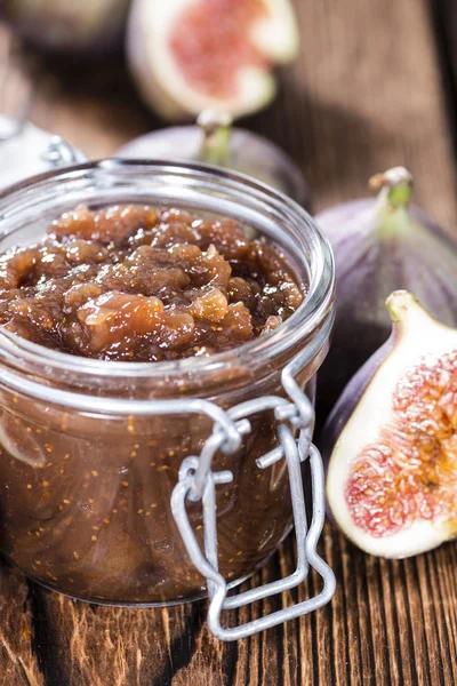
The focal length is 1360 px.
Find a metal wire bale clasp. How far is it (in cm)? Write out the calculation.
Pixel: (304, 536)
Opposite edges: (242, 637), (297, 358)
Size in the image = sqrt((297 - 242)^2 + (637 - 358)^2) = 284 px
Real size: about 5.1 cm
Depth = focal length * real size / size in the image = 1360 * 5.1 / 284 = 24.4 cm
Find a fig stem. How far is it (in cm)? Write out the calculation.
Pixel: (215, 137)
Opposite edges: (214, 112), (216, 164)
Size in the image = sqrt((216 - 214)^2 + (164 - 112)^2) = 52 px
Real size: about 1.3 cm
Depth = focal length * real size / size in the image = 1360 * 1.3 / 52 = 34.0 cm
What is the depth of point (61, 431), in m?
0.247
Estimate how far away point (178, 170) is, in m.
0.293
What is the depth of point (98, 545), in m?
0.258
